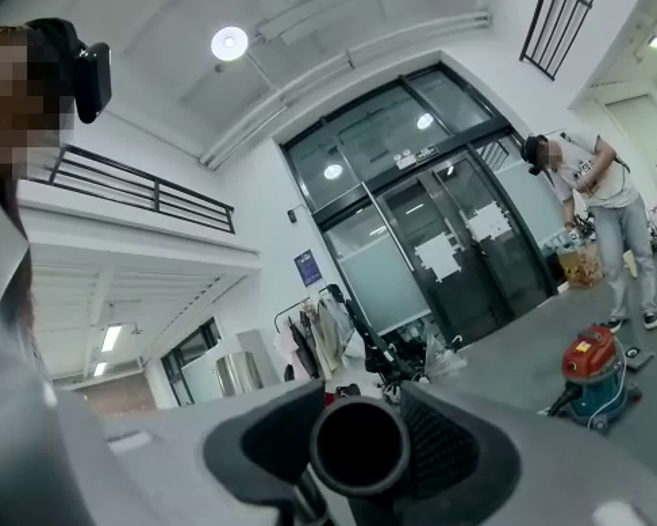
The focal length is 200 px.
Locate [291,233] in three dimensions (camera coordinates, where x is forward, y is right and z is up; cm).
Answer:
(309.8, -55.8, 44.6)

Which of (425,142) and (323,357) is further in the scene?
(425,142)

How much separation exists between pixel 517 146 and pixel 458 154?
111.4 centimetres

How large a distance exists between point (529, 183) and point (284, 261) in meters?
3.905

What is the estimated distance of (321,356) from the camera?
222.3 centimetres

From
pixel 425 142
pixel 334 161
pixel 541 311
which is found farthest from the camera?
pixel 334 161

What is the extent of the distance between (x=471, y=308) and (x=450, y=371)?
3.004 feet

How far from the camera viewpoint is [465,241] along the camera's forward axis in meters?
2.386

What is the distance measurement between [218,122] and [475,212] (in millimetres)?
4674

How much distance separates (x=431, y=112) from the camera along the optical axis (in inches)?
111.93

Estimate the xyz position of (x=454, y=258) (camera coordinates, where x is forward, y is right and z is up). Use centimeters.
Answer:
(242.2, 167.6, 8.1)

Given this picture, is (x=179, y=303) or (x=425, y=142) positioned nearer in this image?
(x=425, y=142)

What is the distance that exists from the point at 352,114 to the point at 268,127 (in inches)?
60.74

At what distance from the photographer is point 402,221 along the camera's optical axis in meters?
2.782

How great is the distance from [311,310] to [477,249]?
2326mm

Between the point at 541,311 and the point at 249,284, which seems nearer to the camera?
the point at 541,311

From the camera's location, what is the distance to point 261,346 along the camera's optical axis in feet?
9.938

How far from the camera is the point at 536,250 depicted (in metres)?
1.912

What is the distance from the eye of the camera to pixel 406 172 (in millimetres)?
2777

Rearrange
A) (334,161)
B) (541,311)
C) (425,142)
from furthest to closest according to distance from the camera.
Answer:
(334,161), (425,142), (541,311)

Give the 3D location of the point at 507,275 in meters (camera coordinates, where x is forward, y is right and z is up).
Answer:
(2.098, 2.352, -0.114)

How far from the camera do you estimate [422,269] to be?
258.4cm

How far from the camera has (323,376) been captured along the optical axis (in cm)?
219.6
